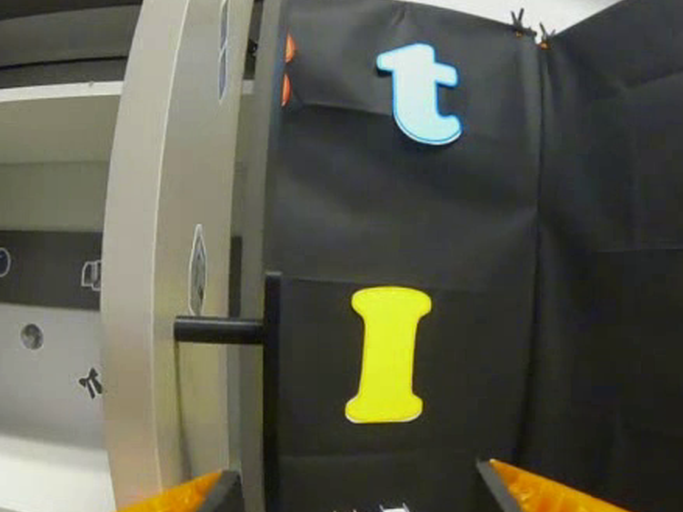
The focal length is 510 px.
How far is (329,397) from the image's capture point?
3.177 feet

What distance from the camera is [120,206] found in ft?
0.41

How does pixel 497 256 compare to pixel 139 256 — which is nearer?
pixel 139 256

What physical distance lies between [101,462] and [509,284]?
2.893ft

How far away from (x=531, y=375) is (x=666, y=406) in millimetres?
355

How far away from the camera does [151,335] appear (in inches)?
4.84

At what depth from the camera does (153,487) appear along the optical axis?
0.392ft

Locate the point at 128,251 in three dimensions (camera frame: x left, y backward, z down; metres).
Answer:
(0.056, -0.123, -0.001)

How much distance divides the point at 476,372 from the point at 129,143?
3.333 ft

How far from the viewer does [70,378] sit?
1.951 ft

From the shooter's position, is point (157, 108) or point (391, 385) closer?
point (157, 108)

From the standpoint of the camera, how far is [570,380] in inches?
36.76

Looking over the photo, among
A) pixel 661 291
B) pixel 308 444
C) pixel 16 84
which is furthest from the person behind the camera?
pixel 308 444

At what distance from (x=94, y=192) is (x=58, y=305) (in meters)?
0.18

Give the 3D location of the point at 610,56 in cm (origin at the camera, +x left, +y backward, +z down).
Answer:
(-60.3, -91.3, -50.4)

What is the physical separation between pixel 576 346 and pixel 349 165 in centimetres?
63.9

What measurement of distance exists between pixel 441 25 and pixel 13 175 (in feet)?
3.33

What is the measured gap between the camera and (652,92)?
2.645ft

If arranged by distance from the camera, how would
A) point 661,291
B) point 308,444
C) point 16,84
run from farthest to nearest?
point 308,444
point 661,291
point 16,84

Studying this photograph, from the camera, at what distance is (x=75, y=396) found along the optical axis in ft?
1.95

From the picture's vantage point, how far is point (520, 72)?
43.80 inches

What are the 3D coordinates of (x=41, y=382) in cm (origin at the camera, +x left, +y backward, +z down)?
(42.3, -58.8, 20.3)

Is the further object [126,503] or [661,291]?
[661,291]
